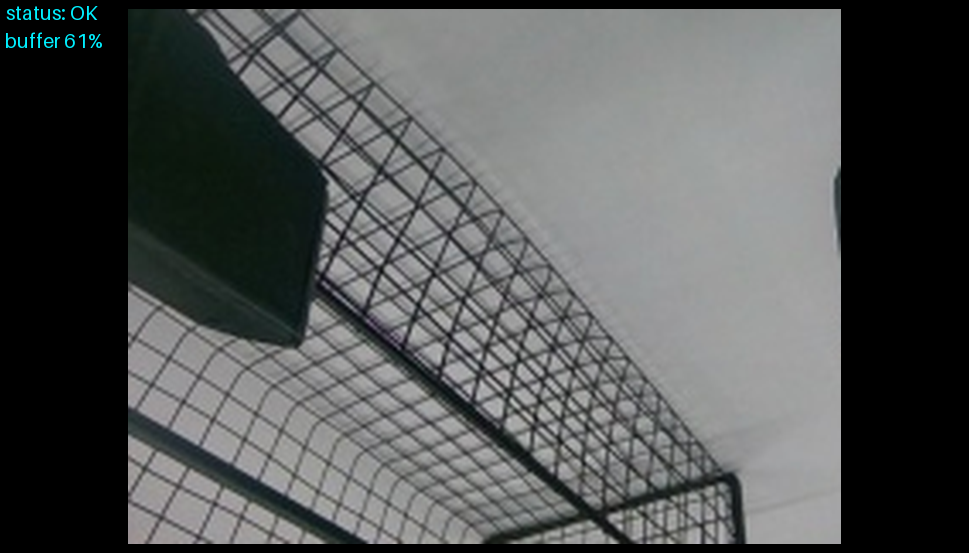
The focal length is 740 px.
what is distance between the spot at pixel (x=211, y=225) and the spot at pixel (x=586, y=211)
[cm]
That's roughly 16.0 cm.
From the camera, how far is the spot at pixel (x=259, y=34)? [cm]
I'd say 21.5 cm.
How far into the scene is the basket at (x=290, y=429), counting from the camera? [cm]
It's 35.3 cm away.
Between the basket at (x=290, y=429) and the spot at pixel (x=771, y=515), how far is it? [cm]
roughly 23.0 cm
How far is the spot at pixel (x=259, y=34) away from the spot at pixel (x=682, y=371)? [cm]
I'd say 18.4 cm.
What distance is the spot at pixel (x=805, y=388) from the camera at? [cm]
It's roughly 27.8 cm from the lens.
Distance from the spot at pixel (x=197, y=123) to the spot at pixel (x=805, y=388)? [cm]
Straight line: 25.4 cm.
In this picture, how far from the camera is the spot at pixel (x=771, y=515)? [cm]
I'd estimate 34.5 cm.
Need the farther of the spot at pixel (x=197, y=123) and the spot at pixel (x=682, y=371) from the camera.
The spot at pixel (x=682, y=371).
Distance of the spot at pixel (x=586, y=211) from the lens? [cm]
23.6 cm.
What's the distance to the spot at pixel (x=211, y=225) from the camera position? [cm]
Roughly 9.0 cm.
